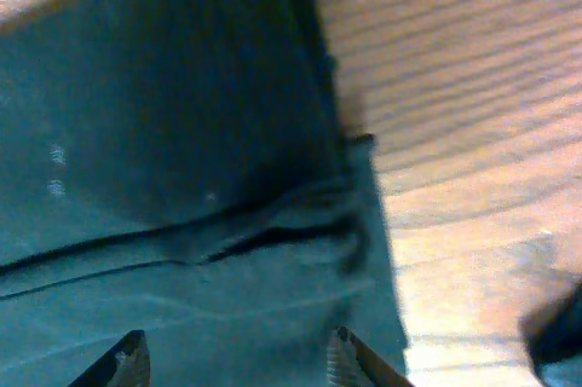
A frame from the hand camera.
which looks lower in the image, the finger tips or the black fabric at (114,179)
The finger tips.
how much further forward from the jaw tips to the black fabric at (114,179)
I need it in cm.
About 5.2 cm.
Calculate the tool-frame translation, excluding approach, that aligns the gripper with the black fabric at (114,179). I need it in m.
0.041 m left / 0.028 m up.
